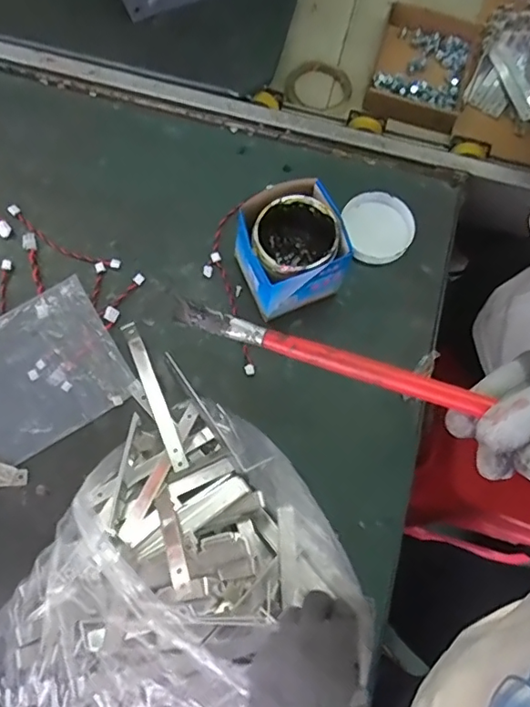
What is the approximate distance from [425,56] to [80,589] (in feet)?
2.806

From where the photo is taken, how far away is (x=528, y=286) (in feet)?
2.274

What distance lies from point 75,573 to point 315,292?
0.349 m

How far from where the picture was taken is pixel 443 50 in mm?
858

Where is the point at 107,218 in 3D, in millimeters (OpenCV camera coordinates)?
(-191, -164, 676)

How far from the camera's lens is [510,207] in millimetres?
731

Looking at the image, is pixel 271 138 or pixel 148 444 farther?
pixel 271 138

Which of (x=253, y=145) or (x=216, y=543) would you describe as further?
(x=253, y=145)

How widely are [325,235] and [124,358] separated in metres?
0.253

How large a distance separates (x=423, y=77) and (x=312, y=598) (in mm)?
769

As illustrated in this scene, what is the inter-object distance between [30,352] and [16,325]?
0.036 meters

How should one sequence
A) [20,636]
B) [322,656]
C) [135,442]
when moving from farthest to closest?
[135,442]
[20,636]
[322,656]

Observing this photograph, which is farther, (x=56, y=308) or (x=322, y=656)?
(x=56, y=308)

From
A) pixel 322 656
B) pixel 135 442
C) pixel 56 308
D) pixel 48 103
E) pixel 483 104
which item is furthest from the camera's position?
pixel 483 104

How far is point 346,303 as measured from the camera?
0.646m

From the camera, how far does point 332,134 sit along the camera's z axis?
70.6 centimetres

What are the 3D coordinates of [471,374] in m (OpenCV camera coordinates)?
(0.281, 0.029, 0.760)

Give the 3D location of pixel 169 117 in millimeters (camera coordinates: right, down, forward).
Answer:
(-121, -301, 711)

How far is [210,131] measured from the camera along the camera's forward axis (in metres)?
0.704

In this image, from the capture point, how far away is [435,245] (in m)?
0.659

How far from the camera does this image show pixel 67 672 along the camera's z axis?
439 millimetres

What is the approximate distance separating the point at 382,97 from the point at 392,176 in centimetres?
19.2

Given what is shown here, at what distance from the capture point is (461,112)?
80.4cm
